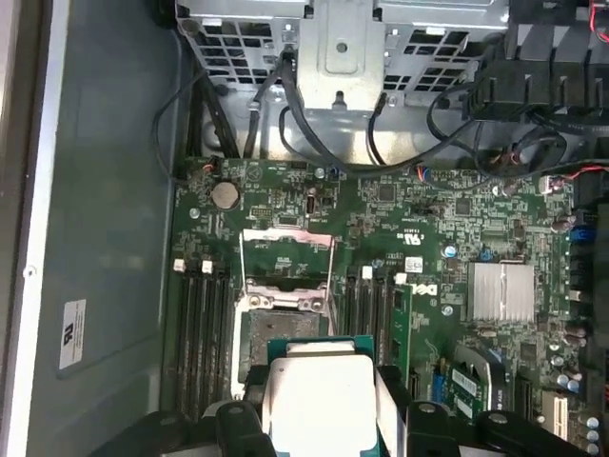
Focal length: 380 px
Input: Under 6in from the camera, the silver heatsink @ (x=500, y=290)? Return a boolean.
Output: false
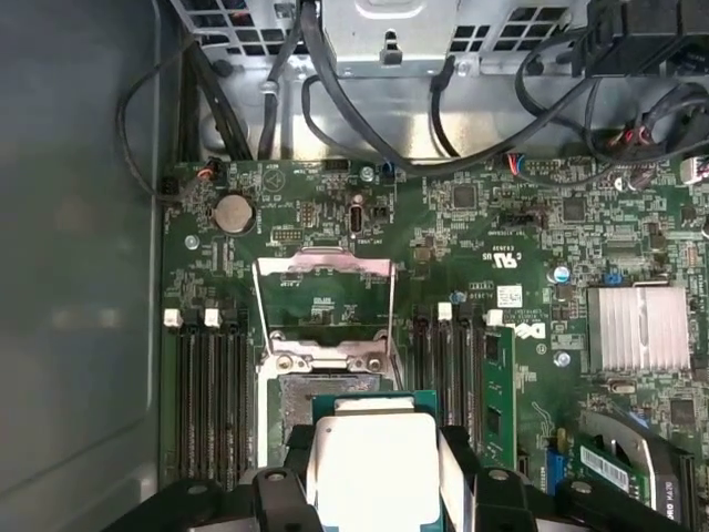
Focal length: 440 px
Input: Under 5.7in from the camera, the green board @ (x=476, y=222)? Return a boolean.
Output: false
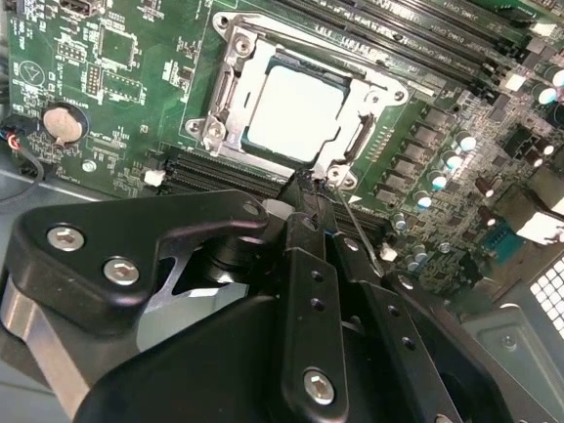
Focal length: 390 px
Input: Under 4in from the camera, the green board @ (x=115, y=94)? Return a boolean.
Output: false
